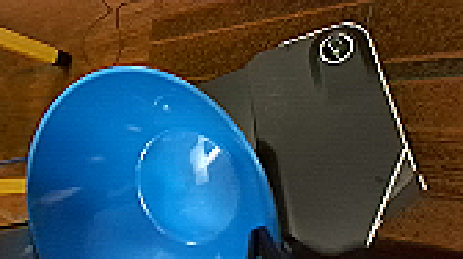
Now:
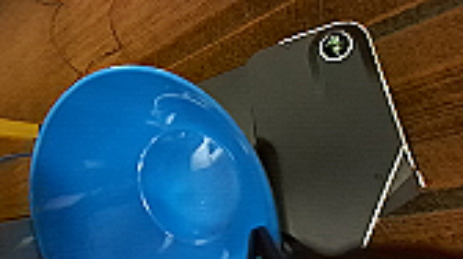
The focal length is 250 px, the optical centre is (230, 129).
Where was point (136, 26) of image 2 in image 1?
out of view
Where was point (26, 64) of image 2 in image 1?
out of view
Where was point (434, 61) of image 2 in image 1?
out of view
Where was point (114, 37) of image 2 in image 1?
out of view
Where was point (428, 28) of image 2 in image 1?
out of view
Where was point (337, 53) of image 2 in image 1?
moved
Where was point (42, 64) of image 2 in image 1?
out of view
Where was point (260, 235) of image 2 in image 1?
on the gripper
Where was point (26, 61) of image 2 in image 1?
out of view
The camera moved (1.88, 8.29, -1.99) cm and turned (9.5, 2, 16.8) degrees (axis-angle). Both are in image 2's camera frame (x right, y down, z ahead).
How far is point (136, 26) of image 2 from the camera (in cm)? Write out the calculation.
In image 1: out of view, so can't triangulate
Depth by eye ≈ 105.0 cm
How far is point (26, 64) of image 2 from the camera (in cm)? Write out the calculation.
In image 1: out of view, so can't triangulate
Depth by eye ≈ 146.2 cm
